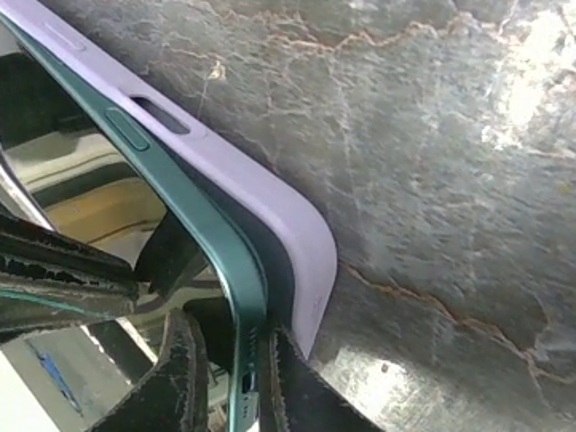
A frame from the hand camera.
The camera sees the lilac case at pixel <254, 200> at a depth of 12.5 centimeters.
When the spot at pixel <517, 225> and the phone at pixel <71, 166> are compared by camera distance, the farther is the phone at pixel <71, 166>.
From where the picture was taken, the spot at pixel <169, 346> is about 11.6 centimeters away.
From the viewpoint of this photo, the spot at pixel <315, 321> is 13.5 centimeters away.
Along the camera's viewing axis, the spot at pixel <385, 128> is 11.0 centimeters out.
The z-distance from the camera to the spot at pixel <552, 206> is 9.4 centimeters.
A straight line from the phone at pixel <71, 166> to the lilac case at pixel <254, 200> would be 8.7 centimeters long.
